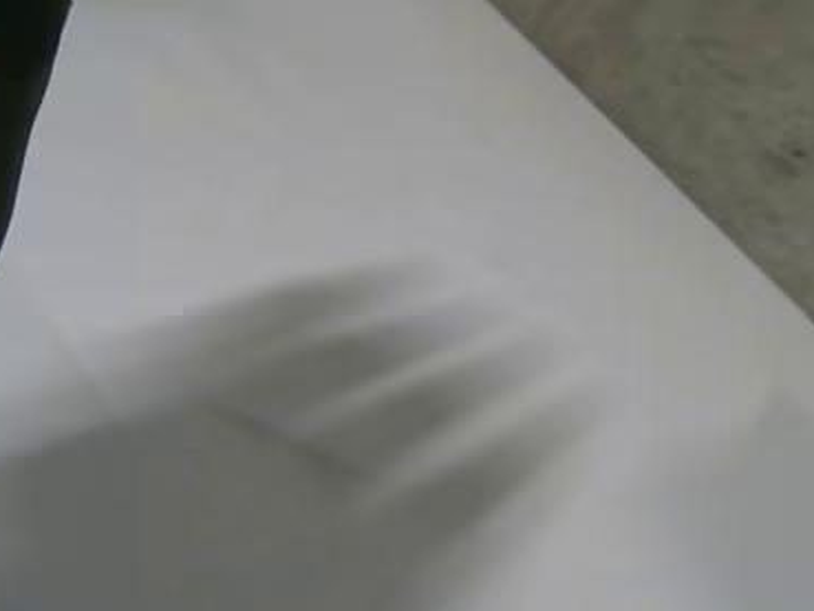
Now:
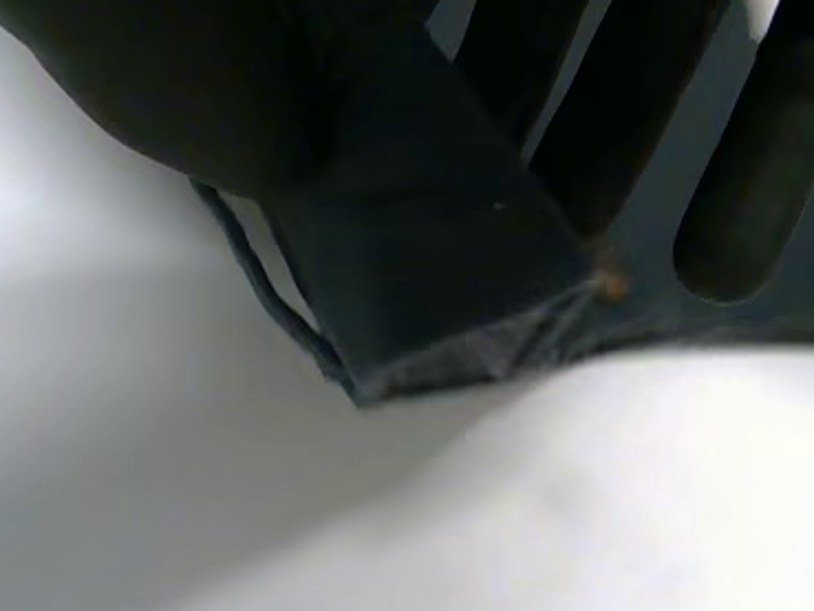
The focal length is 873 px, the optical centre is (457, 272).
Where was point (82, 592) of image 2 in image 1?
out of view
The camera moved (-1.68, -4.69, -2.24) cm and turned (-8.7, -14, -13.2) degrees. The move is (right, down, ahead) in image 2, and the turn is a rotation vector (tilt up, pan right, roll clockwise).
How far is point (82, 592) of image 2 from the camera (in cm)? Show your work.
Match in image 1: out of view, so can't triangulate
Estimated depth: about 15.8 cm
